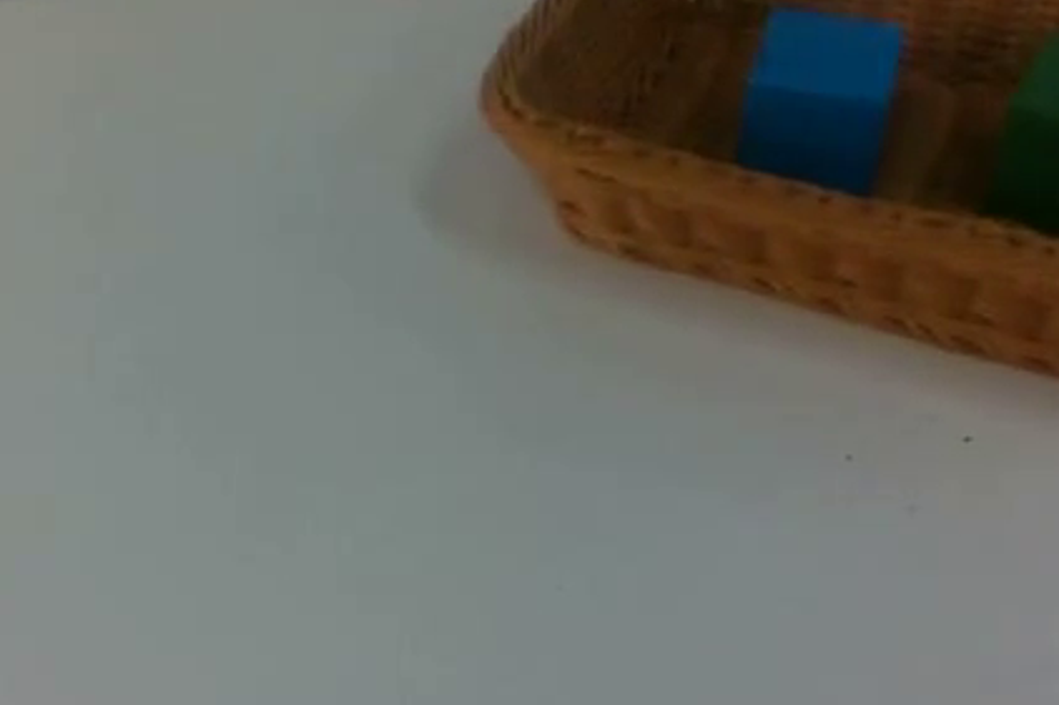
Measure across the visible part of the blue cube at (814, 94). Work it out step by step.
True span ≈ 4.9 cm
Edge pixels: (750, 80), (889, 112)
Span in pixels = √((889 - 750)² + (112 - 80)²) = 143 px
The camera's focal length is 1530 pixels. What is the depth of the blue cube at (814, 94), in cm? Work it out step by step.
Distance from the camera = focal length × true span / span in pixels = 1530 × 4.9 / 143 = 52.4 cm
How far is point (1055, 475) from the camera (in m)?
0.505
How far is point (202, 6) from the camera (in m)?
0.710
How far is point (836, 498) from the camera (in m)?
0.504
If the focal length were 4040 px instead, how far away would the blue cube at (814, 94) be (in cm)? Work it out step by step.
Distance from the camera = focal length × true span / span in pixels = 4040 × 4.9 / 143 = 138.4 cm
